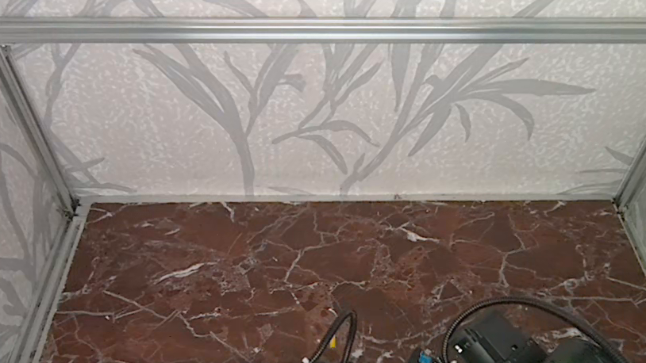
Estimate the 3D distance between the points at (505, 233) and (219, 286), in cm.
58.7
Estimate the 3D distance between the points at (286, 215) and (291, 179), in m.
0.084
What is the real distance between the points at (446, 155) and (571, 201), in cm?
30.0
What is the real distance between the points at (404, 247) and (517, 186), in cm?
31.4
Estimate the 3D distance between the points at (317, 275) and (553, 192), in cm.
58.0
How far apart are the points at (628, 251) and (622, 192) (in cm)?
16.1
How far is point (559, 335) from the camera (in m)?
1.042
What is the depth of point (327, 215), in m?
1.234
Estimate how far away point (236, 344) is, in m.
1.030
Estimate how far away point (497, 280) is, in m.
1.120
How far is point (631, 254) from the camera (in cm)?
117.1
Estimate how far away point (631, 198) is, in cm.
126.0
